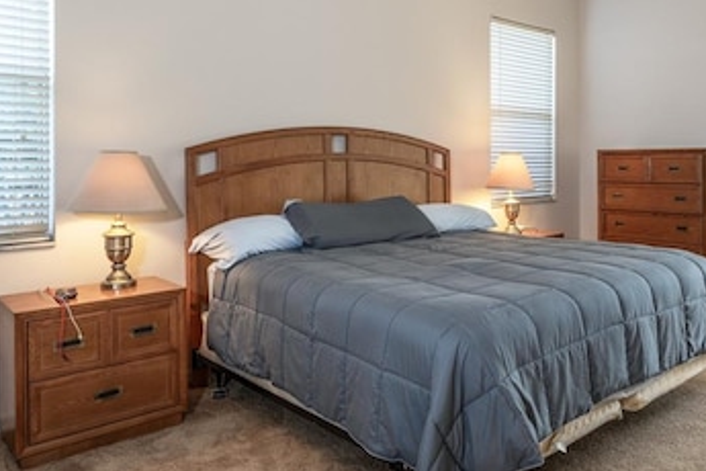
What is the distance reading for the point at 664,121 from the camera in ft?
16.5

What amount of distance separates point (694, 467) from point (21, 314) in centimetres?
262

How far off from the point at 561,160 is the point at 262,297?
3618 millimetres

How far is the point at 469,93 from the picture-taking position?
481 centimetres

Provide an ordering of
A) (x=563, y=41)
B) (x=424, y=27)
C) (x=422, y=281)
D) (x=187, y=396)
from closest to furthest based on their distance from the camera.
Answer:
(x=422, y=281), (x=187, y=396), (x=424, y=27), (x=563, y=41)

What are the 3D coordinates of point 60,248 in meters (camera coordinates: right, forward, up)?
(-1.33, 3.26, -0.04)

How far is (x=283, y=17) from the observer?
384 centimetres

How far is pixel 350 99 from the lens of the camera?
4.19 meters

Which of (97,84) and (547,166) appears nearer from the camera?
(97,84)

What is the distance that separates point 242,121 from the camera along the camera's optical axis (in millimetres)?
3762

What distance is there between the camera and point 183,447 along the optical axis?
2.89 meters

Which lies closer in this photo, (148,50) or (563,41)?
(148,50)

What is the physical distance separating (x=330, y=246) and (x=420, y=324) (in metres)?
1.34

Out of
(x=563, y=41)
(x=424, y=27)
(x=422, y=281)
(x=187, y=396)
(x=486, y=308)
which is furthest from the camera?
(x=563, y=41)

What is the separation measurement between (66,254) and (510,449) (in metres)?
2.29

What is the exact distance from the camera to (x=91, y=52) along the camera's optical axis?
3.23 meters

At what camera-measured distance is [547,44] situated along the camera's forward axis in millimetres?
5396

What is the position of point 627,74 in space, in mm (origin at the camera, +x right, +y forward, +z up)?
(2411, 5240, 1406)

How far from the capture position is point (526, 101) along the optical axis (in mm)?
5298

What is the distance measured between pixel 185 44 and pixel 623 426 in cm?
288

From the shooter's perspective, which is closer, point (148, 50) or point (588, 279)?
point (588, 279)

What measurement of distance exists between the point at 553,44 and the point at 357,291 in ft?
13.0

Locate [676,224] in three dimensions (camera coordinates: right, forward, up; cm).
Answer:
(241, 450, 7)
